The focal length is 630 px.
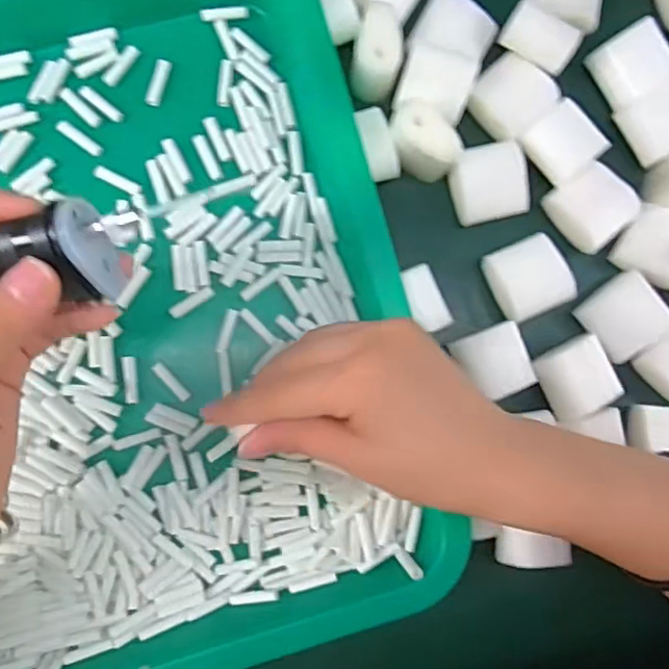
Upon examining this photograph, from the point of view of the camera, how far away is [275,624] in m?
0.287

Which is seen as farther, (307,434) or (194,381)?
(194,381)

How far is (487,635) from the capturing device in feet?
1.087

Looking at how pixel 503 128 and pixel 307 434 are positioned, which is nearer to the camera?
pixel 307 434

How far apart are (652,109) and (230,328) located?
24.0 centimetres

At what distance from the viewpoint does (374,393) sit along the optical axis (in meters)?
0.240

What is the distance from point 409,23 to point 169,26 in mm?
121

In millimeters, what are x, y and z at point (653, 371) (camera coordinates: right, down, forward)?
(162, 19, 324)

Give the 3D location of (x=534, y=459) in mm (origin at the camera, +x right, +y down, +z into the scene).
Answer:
(80, 50, 255)

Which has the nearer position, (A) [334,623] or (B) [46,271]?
(B) [46,271]

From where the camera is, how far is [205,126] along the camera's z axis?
0.316m

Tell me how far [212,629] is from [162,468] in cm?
7.6

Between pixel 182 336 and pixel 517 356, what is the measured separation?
0.538ft

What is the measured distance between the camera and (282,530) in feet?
1.007

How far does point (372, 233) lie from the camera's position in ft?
0.988

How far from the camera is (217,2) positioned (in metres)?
0.316

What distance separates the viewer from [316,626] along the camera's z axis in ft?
0.937

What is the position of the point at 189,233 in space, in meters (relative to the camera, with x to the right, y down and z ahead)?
(-0.072, -0.050, 0.311)

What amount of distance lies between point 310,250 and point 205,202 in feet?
0.188

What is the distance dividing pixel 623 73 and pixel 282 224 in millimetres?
191

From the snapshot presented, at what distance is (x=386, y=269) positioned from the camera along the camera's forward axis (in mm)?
299

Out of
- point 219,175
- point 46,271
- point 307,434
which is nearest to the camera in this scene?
point 46,271

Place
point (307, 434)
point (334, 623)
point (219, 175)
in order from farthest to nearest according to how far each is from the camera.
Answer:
1. point (219, 175)
2. point (334, 623)
3. point (307, 434)
